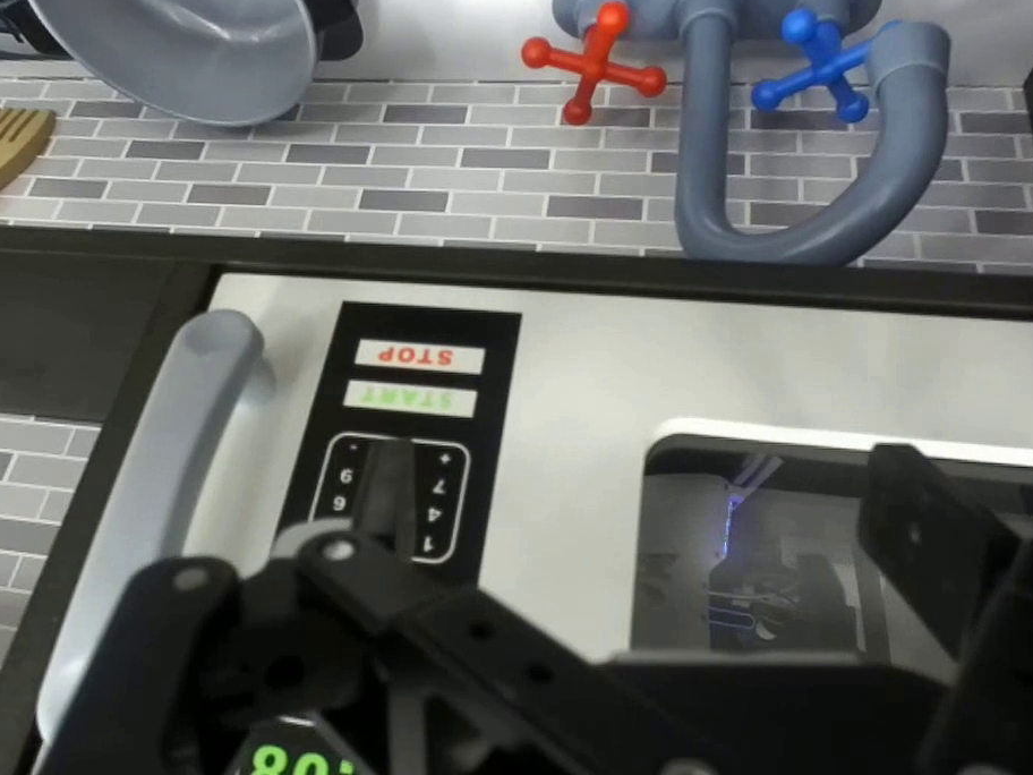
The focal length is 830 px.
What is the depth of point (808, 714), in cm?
8.8
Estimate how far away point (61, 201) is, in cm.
43.2
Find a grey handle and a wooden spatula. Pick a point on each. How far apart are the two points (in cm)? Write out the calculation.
Grey handle: at (212, 359), depth ≈ 18.6 cm
Wooden spatula: at (6, 136), depth ≈ 45.0 cm
Offset across the image ≈ 23.4 cm
Depth offset = 45.0 − 18.6 = 26.4 cm
Total distance = √(offset across the image² + depth offset²) = √(23.4² + 26.4²) = 35.3 cm
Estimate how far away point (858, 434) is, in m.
0.187
